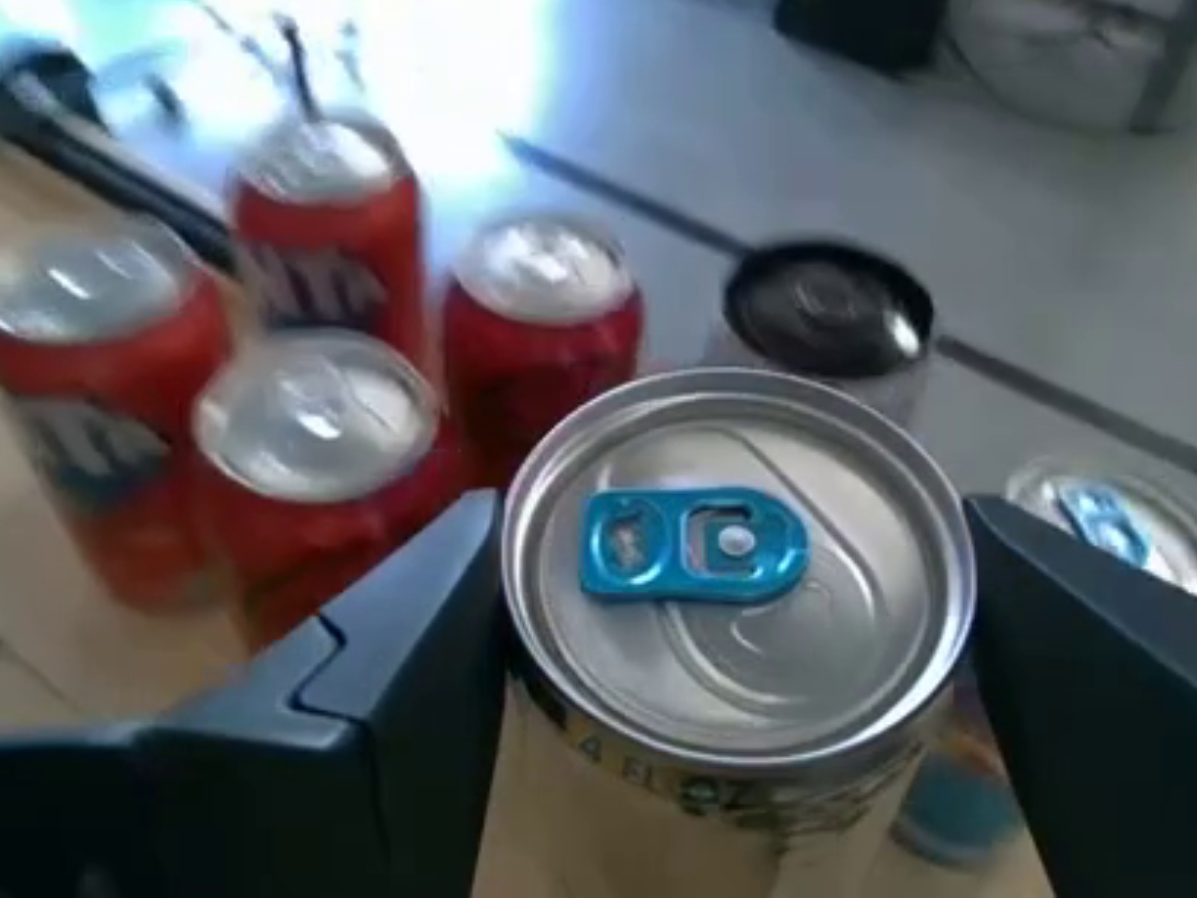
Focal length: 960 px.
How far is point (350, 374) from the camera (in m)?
0.247
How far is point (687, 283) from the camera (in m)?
2.031
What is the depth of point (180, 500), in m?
0.290
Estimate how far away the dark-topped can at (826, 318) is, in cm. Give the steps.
Real size ~ 5.2 cm
Edge pixels: (726, 285), (929, 352)
Size in the image = sqrt((929 - 726)**2 + (352 - 285)**2) = 214 px
Depth = focal length * real size / size in the image = 960 * 5.2 / 214 = 23.3 cm
